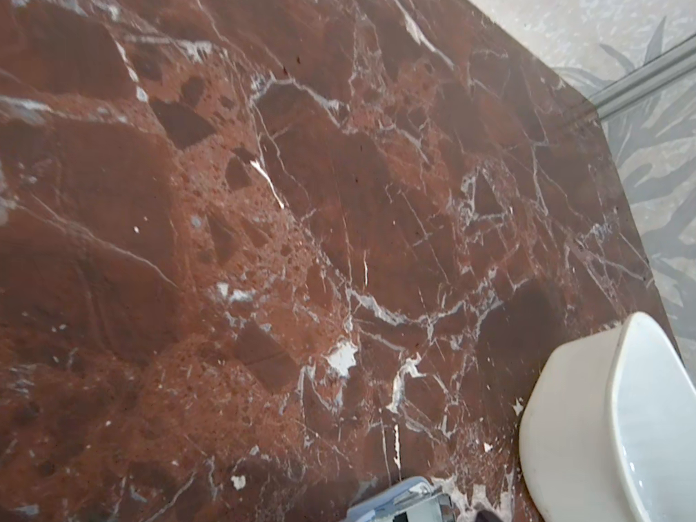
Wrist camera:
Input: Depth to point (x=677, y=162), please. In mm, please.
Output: 718 millimetres
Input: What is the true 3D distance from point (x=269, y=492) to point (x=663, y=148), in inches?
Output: 30.3 inches
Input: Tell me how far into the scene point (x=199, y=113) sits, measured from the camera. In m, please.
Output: 0.220 metres
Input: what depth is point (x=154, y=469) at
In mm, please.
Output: 155 millimetres
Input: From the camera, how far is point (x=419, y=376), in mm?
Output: 268 millimetres
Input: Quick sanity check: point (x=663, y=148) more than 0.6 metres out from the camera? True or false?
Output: true
